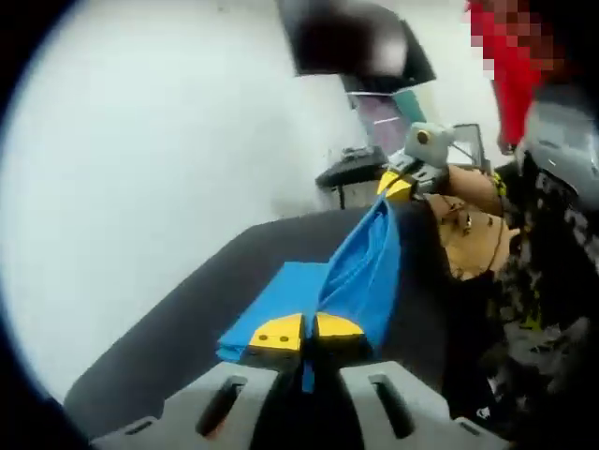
<question>Which one is more in the foreground, the point at [357, 291] or the point at [312, 63]? Return JSON.</question>
<answer>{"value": "point at [357, 291]"}</answer>
<question>please estimate depth for the point at [255, 182]
(Unit: metres) Return JSON.</question>
<answer>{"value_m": 0.910}</answer>
<question>Estimate depth: the point at [432, 259]. (Unit: metres) Return JSON.</question>
<answer>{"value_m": 0.271}</answer>
<question>How far is the point at [460, 216] away from the point at [342, 325] (metres)? Return JSON.</question>
<answer>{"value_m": 1.897}</answer>
<question>How far apart are the point at [255, 182] and the point at [432, 259] in real space, point to point (metres)? Return JSON.</question>
<answer>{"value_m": 0.816}</answer>
<question>depth from camera for the point at [342, 325]
(Unit: metres) Return JSON.</question>
<answer>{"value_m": 0.091}</answer>
<question>Judge whether the point at [460, 216] lies more than 3 m away from the camera. Return JSON.</question>
<answer>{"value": false}</answer>
<question>Estimate the distance from the camera to the point at [369, 112]. (Unit: metres) Return JSON.</question>
<answer>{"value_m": 0.511}</answer>
